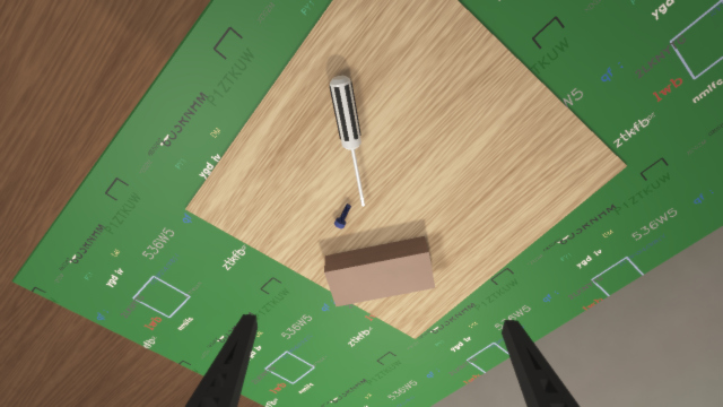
Of the screwdriver located at <347, 120> and the block located at <379, 271>, nearest the camera position is the screwdriver.
In the real scene, the bolt located at <340, 219> and point <503, 162> are separated by 0.167 metres, point to point.
From the look of it, the bolt located at <340, 219> is 0.440 metres from the camera.
Measured from the camera, point <109, 149> is 0.403 metres away.
Point <60, 318> is at a depth of 1.786 metres.
Of the two, point <597, 369> and point <503, 162>, the farther is point <597, 369>.
The range from the camera to point <621, 253> is 0.487 metres.
